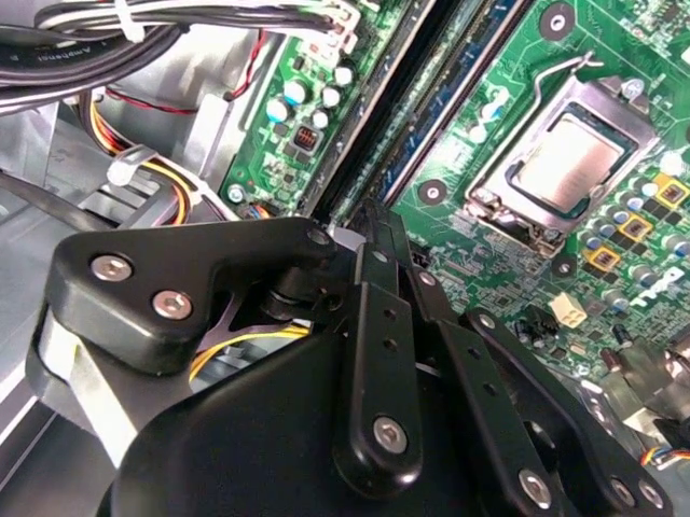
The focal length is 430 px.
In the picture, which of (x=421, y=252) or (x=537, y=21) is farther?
(x=421, y=252)

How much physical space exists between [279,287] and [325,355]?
0.031 meters

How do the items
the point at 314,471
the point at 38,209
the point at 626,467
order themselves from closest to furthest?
the point at 314,471 → the point at 626,467 → the point at 38,209

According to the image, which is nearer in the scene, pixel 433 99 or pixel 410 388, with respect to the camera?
pixel 410 388

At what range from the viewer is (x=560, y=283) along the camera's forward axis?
0.677 feet

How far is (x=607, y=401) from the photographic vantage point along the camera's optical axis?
233mm

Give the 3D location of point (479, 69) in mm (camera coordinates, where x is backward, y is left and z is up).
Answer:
(-157, -50, 69)

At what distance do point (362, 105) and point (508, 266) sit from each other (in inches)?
4.14

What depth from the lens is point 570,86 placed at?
155 mm

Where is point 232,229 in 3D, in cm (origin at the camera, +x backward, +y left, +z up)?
(-10.3, 2.7, 0.6)

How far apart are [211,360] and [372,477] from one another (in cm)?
21.6

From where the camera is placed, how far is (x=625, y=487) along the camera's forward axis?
0.082 m

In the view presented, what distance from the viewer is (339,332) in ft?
0.318

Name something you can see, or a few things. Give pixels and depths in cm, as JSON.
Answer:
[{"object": "processor socket", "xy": [565, 163], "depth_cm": 16.9}, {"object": "slot rails", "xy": [431, 120], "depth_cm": 16.5}]

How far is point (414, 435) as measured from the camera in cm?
6.7

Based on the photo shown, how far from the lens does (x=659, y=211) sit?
18.2cm

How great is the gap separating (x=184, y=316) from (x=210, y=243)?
2.4 cm

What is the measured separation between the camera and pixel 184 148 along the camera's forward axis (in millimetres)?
191
